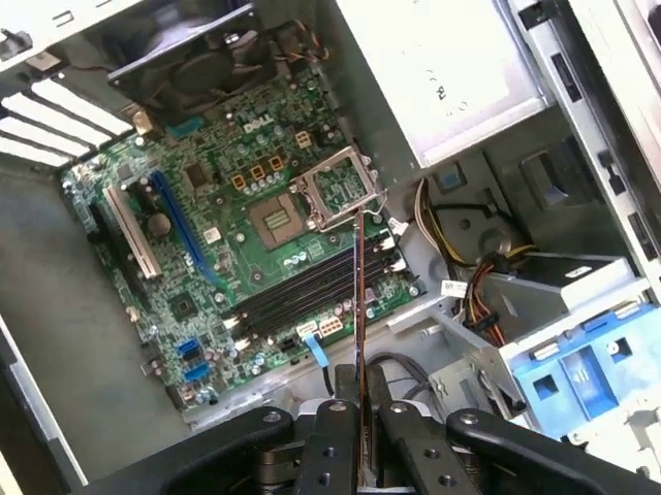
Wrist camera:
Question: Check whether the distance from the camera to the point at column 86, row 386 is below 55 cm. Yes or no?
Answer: Yes

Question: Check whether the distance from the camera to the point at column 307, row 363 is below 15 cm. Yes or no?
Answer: No

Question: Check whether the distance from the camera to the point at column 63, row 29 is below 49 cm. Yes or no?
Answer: Yes

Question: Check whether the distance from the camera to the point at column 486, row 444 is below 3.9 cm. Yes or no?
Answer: No

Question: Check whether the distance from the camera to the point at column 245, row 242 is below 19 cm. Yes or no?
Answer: No

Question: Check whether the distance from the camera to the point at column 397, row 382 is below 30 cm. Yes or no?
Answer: No

